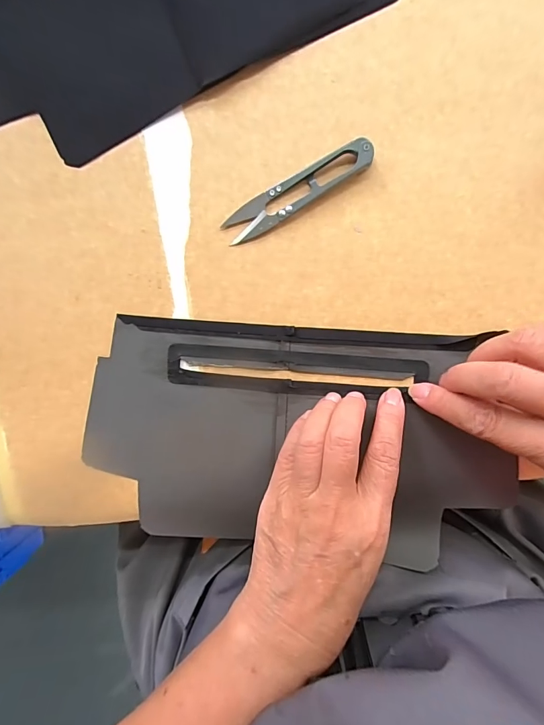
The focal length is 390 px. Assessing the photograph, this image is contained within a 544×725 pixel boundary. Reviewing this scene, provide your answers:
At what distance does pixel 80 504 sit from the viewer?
0.296 metres

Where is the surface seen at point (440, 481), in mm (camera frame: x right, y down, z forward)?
(116, 82, 266)

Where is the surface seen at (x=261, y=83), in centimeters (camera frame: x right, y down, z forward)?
(-0.7, -17.9, 24.8)

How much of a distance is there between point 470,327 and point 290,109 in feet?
0.598

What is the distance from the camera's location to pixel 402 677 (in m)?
0.169

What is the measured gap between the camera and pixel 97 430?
287 millimetres

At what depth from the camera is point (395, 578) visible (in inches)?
10.25

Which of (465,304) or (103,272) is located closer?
(465,304)

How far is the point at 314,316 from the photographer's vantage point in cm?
26.1

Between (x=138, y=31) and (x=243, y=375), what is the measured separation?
0.238 meters

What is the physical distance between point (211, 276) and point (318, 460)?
14.1 centimetres

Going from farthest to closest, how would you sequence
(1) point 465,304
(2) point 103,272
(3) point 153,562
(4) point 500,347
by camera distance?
(3) point 153,562
(2) point 103,272
(1) point 465,304
(4) point 500,347

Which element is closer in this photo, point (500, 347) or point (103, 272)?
point (500, 347)

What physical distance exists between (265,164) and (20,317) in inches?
8.15

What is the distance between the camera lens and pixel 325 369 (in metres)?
0.264

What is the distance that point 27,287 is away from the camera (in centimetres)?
28.3

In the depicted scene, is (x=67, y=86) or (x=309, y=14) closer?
(x=309, y=14)

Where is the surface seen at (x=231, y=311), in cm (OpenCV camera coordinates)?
(-2.8, -3.5, 26.6)

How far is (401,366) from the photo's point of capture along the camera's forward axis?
0.842 ft

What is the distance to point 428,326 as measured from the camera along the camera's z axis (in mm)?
253

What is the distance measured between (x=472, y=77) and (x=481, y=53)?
1.4cm

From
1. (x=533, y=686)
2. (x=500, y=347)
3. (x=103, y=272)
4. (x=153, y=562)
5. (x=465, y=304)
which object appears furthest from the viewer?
(x=153, y=562)

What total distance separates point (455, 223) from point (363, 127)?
0.084m
